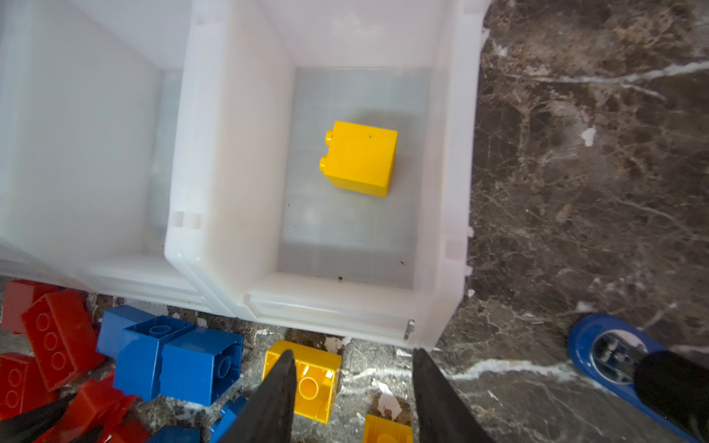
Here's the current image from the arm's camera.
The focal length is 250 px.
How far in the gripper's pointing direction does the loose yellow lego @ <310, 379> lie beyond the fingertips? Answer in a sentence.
Measured along the approach axis, the fingertips are short of the loose yellow lego @ <310, 379> by 39 millimeters.
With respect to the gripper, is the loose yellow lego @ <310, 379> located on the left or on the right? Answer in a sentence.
To reach the loose yellow lego @ <310, 379>, the hand has to go left.
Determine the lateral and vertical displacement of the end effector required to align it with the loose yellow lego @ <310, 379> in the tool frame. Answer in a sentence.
The gripper should go 26 millimeters to the left and 70 millimeters down.
